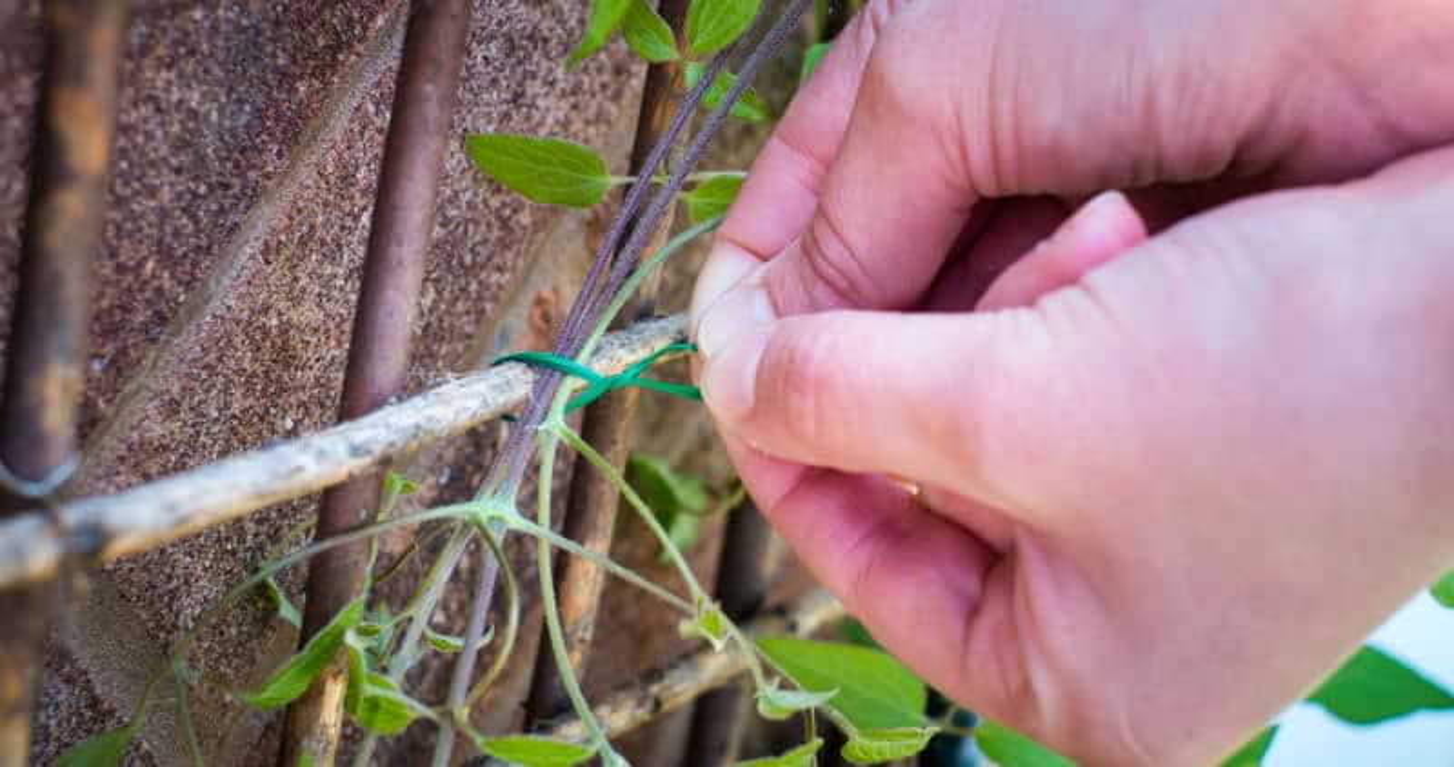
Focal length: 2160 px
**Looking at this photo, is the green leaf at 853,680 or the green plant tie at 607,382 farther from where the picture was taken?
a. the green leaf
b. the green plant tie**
a.

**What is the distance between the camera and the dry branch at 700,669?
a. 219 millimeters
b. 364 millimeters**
b.

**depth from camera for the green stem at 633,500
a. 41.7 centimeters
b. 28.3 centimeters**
b.

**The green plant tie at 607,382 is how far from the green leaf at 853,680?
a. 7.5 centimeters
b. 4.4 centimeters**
a.

